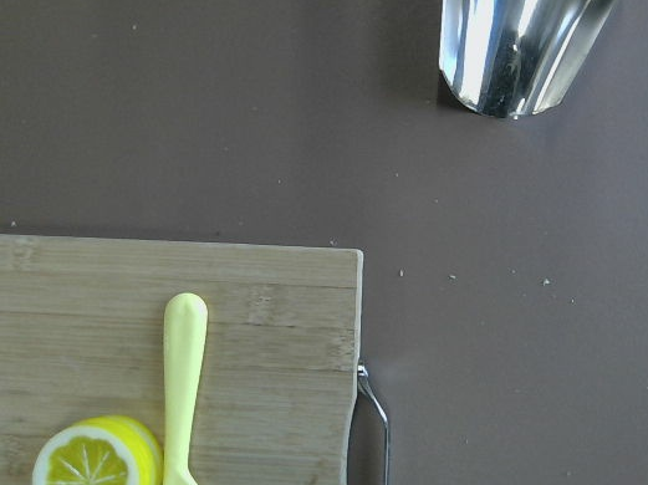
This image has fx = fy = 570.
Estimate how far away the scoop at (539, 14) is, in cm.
29.6
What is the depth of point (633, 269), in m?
0.320
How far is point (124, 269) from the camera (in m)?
0.315
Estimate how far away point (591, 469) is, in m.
0.319
